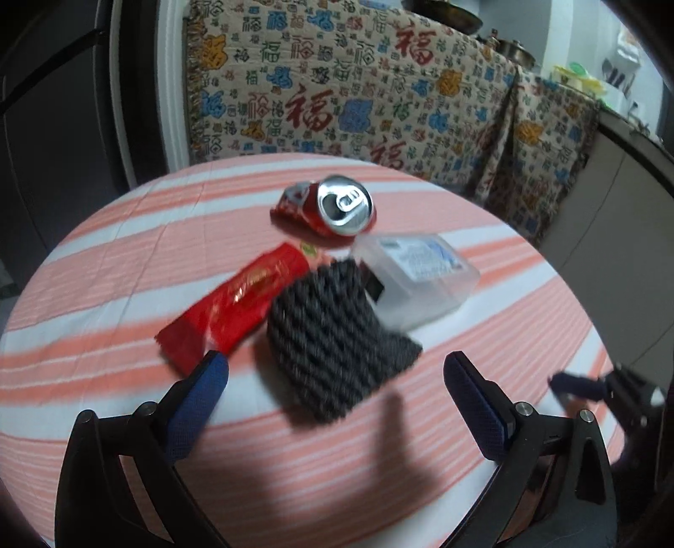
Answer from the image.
Do you see a patterned cloth anywhere? Answer in JSON. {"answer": true}
Where in the image can you see a crushed red can? Answer in JSON. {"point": [337, 207]}
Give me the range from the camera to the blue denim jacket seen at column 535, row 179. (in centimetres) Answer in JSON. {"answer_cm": null}
